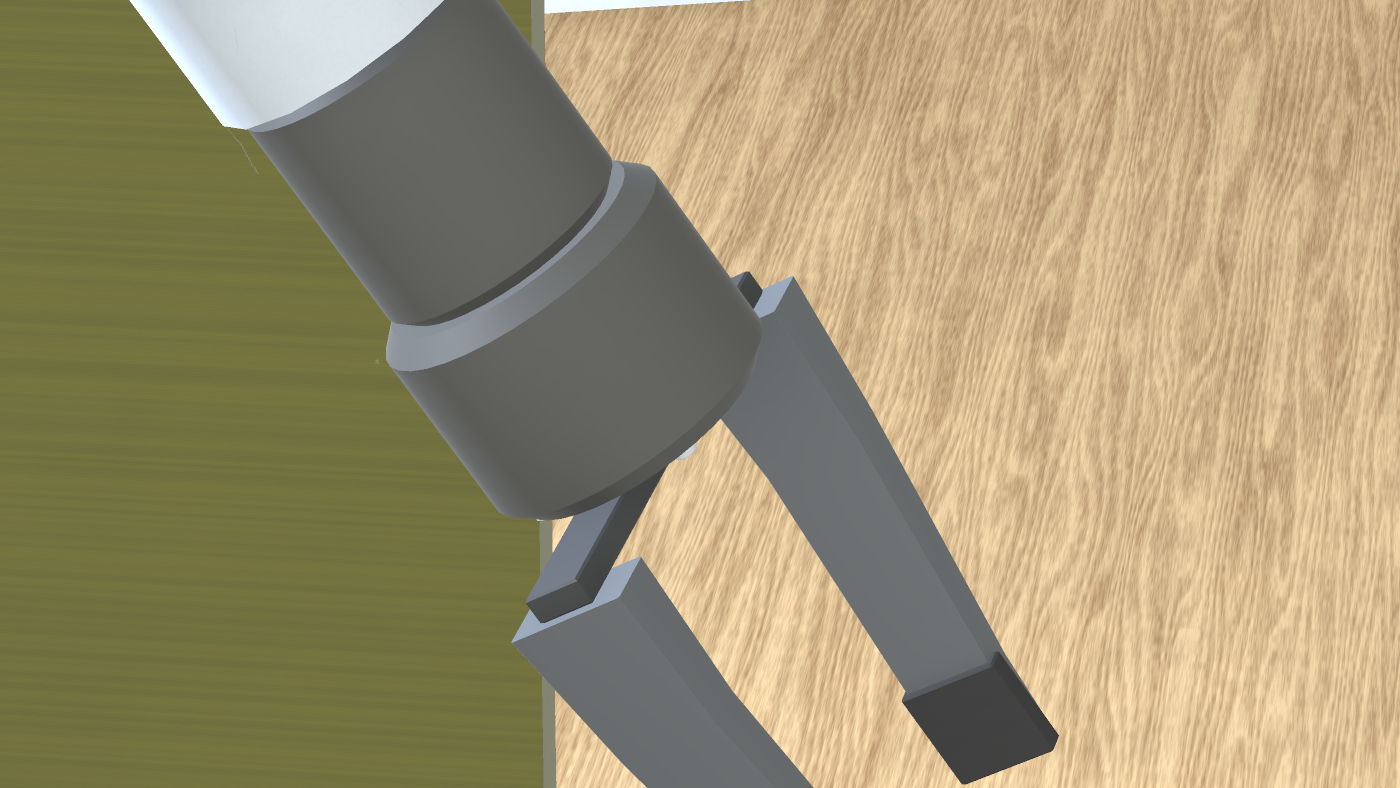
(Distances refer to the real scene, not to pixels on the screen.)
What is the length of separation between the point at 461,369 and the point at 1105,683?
7.514 ft

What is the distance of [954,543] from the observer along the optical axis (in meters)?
3.576

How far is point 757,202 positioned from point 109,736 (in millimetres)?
2569

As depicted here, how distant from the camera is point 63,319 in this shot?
1532mm

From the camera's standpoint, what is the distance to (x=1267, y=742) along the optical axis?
3.316m

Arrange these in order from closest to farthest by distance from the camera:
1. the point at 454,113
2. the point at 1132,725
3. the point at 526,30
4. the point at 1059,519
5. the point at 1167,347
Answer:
the point at 454,113
the point at 526,30
the point at 1132,725
the point at 1059,519
the point at 1167,347

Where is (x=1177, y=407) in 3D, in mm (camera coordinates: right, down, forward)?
(303, 9, 3775)

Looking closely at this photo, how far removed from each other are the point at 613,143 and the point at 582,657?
3.132 metres

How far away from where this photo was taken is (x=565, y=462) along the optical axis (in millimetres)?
1127

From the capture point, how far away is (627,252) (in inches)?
44.13

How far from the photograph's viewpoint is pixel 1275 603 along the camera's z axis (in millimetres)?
3492

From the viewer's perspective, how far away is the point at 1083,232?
13.353ft

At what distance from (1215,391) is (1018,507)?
0.757 feet

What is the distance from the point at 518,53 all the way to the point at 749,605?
238.0cm

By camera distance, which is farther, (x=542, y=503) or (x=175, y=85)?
(x=175, y=85)

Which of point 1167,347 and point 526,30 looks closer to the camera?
point 526,30

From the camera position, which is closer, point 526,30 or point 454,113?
point 454,113

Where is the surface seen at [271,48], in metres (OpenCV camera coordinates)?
(-0.079, -0.064, 1.098)

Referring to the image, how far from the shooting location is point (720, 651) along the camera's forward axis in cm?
343.3

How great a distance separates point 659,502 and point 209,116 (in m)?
2.138

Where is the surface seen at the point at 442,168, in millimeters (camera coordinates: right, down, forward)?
(-48, -42, 1110)

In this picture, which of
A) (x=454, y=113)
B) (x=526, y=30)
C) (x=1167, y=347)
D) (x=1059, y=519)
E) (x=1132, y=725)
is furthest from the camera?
(x=1167, y=347)

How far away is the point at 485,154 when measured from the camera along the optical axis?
111.1 centimetres
